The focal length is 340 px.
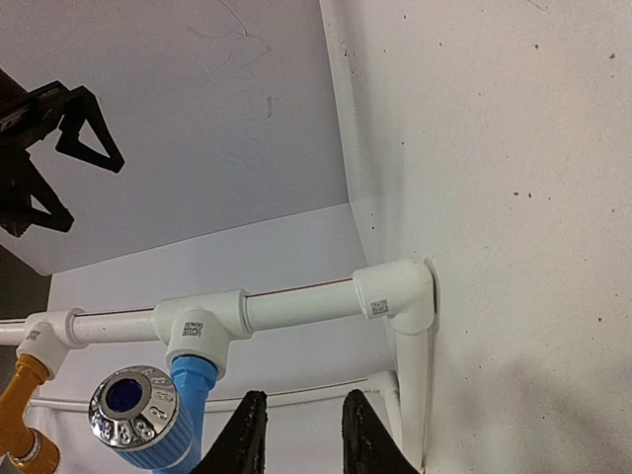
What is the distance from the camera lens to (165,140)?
660mm

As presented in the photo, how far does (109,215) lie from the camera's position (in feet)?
2.625

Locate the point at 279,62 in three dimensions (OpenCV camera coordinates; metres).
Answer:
(-0.045, -0.275, 0.502)

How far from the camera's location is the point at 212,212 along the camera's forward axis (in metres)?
0.847

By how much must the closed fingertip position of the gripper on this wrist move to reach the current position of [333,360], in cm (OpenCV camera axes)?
(4.6, 18.4, 48.7)

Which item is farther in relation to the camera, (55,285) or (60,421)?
(55,285)

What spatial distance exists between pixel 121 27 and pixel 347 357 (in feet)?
2.285

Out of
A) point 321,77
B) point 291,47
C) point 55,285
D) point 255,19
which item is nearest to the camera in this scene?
point 255,19

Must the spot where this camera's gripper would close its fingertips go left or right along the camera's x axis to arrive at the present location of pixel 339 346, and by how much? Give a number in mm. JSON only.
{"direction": "right", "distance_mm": 57}

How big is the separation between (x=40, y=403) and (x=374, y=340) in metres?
0.839

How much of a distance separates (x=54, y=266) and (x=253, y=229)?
680 millimetres

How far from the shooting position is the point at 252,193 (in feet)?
2.647

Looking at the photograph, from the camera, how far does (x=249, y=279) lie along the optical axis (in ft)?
2.268

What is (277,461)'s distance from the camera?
1.647 ft

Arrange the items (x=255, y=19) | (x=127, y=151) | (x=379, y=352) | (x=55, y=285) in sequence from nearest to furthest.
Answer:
1. (x=255, y=19)
2. (x=379, y=352)
3. (x=127, y=151)
4. (x=55, y=285)

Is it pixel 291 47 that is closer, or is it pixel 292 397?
pixel 291 47

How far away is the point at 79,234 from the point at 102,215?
0.100 meters

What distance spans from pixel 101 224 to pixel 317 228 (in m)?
0.589

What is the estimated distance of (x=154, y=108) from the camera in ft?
1.920

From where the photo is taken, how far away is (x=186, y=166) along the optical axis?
0.729 meters

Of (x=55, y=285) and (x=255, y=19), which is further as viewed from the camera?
(x=55, y=285)

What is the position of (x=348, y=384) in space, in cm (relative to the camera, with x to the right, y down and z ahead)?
(7.2, 27.3, 55.3)

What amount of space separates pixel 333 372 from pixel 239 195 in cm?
47.3

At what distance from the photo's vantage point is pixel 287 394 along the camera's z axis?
0.562 metres

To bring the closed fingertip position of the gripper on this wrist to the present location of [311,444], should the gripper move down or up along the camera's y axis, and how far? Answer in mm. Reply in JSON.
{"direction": "down", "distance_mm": 322}

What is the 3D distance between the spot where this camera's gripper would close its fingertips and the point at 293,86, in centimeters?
54.1

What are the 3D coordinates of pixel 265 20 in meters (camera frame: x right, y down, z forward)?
(-0.064, -0.316, 0.434)
